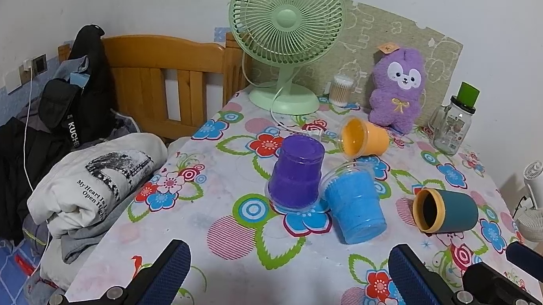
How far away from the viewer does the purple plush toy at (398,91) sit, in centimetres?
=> About 51.3 cm.
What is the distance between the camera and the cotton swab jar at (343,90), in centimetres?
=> About 59.1 cm.
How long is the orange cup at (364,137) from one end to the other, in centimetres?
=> About 9.4 cm.
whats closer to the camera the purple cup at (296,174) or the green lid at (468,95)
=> The purple cup.
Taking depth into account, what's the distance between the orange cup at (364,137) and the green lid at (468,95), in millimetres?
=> About 321 mm.
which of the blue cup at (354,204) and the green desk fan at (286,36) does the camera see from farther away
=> The green desk fan.
